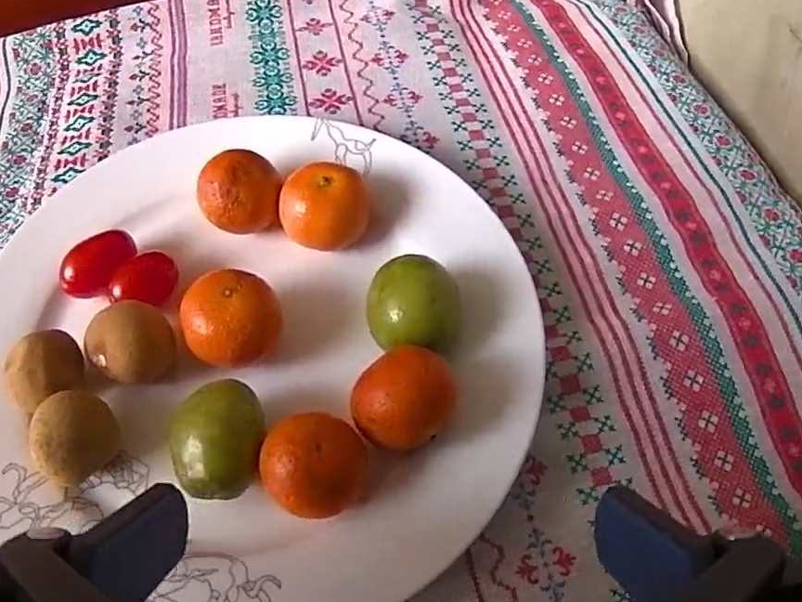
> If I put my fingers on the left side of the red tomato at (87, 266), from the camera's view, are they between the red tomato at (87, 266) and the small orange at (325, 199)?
no
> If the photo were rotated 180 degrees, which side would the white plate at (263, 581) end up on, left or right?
right
